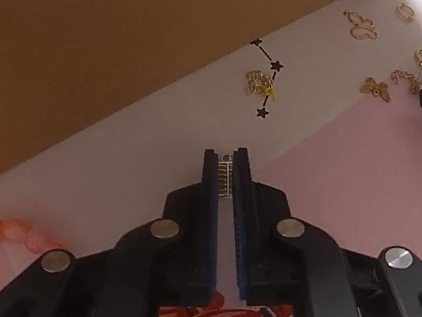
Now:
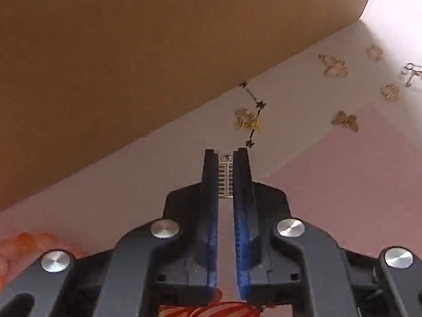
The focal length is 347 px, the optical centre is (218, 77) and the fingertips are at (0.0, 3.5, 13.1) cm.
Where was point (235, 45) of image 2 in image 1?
out of view
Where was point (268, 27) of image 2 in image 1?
out of view
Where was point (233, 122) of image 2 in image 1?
[244, 86]
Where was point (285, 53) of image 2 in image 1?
[306, 7]
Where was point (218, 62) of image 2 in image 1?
[227, 14]
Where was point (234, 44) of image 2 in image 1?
out of view
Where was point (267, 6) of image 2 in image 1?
out of view
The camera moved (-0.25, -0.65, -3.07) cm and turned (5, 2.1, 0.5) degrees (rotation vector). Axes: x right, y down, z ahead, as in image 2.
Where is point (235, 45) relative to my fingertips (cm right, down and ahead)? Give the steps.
Same point in image 1: out of view, so can't triangulate
Depth ~ 15.9 cm
Right of the camera = (x - centre x) * depth / focal length = (235 - 218) * 15.9 / 347 = 0.8 cm
Down from the camera = (y - centre y) * depth / focal length = (45 - 77) * 15.9 / 347 = -1.5 cm
Offset = (right, down, depth) - fingertips = (0.8, -1.5, 15.9) - (0.0, 3.5, 13.1) = (0.8, -5.0, 2.8) cm
Between the fingers? no
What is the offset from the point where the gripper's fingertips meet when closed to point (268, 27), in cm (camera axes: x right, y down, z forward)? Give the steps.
Same point in image 1: out of view, so can't triangulate
Depth ~ 16.7 cm
Right of the camera = (x - centre x) * depth / focal length = (268 - 218) * 16.7 / 347 = 2.4 cm
Down from the camera = (y - centre y) * depth / focal length = (27 - 77) * 16.7 / 347 = -2.4 cm
Offset = (right, down, depth) - fingertips = (2.4, -2.4, 16.7) - (0.0, 3.5, 13.1) = (2.4, -5.9, 3.6) cm
Between the fingers? no
